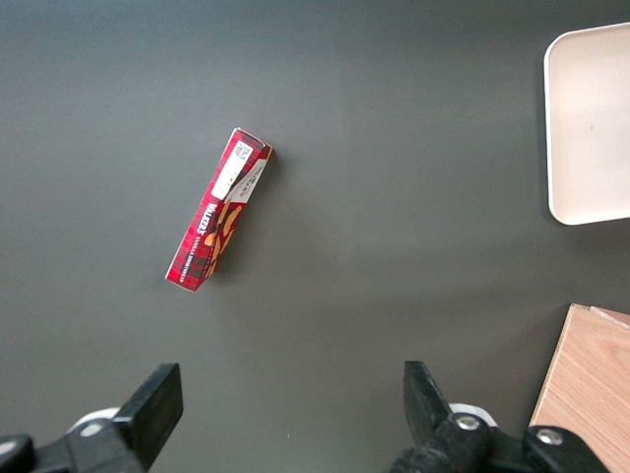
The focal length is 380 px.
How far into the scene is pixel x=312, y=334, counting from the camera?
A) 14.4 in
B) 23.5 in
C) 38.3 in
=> B) 23.5 in
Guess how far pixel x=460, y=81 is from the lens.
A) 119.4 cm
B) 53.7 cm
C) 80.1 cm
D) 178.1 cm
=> B) 53.7 cm
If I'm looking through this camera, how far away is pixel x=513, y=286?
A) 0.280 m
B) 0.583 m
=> B) 0.583 m
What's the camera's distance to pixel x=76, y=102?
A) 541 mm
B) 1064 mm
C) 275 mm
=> A) 541 mm
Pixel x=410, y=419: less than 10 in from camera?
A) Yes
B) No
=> A) Yes
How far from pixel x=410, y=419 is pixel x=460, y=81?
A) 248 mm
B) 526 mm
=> B) 526 mm
